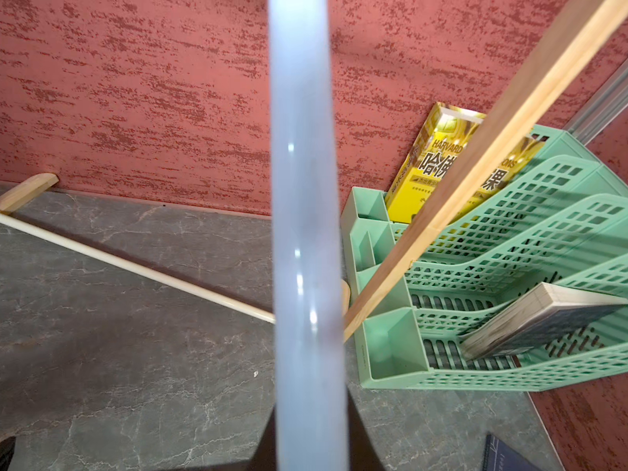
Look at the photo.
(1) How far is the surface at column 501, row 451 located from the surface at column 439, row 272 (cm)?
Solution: About 24.7 centimeters
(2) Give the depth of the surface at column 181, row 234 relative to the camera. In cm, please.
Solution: About 48.8 centimeters
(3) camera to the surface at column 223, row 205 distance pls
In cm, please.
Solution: About 56.3 centimeters
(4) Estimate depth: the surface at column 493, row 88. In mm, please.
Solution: About 406 millimeters
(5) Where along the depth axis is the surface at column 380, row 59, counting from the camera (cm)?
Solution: About 37.0 centimeters
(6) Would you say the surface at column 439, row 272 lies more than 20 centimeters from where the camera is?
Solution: Yep
